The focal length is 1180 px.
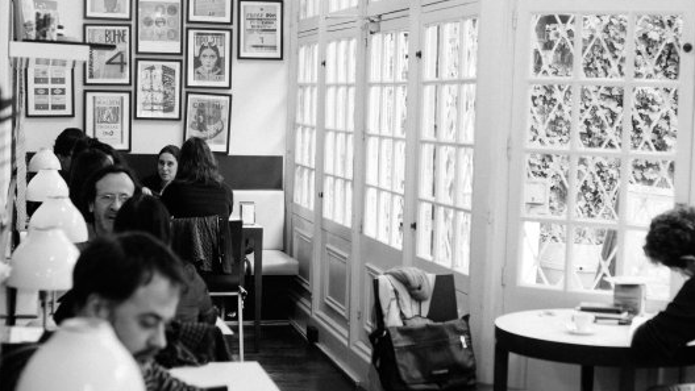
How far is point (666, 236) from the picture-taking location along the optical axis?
15.2 feet

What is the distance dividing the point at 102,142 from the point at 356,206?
2.24m

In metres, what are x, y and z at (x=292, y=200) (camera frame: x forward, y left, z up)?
(9.92, 0.46, -0.04)

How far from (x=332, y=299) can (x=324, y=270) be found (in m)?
0.32

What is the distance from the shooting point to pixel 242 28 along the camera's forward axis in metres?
9.88

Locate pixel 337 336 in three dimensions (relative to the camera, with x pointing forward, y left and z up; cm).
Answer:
(825, 7, -98)

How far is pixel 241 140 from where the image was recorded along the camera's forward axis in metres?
10.0

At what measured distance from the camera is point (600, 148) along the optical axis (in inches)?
217

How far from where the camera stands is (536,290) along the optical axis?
564 centimetres

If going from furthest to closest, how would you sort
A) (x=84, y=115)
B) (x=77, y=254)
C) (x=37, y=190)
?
(x=84, y=115) > (x=37, y=190) > (x=77, y=254)

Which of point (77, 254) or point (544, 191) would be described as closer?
point (77, 254)

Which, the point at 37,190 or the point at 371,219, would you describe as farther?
the point at 371,219

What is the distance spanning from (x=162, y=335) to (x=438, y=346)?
2990 mm

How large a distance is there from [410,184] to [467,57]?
98 centimetres

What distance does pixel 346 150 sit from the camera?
8.23 metres

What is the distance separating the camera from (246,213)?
879 centimetres

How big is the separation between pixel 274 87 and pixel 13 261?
23.2 ft

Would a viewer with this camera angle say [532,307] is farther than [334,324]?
No

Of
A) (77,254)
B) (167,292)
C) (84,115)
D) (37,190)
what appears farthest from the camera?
(84,115)

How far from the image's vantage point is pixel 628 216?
17.9 ft

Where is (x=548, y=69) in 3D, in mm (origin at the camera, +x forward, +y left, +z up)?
(5603, -956, 602)

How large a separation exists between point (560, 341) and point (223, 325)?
4.50 feet

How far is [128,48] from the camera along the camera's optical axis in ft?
31.8
